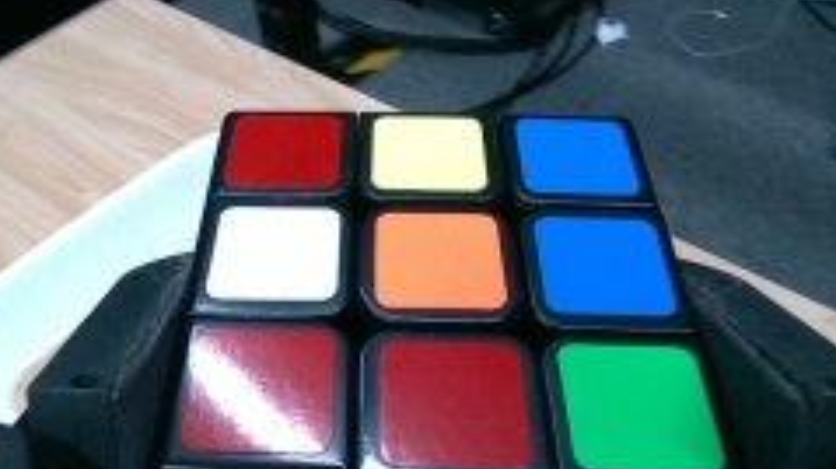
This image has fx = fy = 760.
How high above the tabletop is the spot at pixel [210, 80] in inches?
Roughly 0.0 inches
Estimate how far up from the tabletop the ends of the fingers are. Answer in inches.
Roughly 9.1 inches
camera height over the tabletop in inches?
Roughly 12.7 inches
